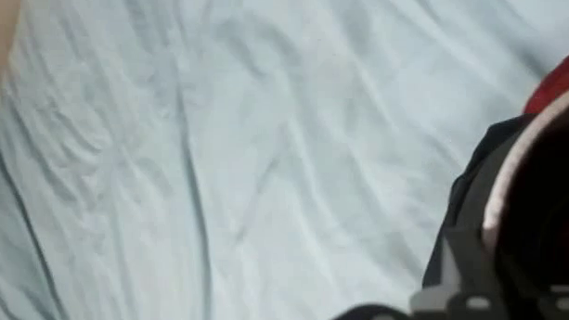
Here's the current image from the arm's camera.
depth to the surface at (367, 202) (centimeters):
57.4
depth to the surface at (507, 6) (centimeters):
42.2
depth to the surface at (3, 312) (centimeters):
142.1
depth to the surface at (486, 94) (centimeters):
44.9
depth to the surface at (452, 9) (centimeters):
46.2
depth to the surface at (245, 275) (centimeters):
77.8
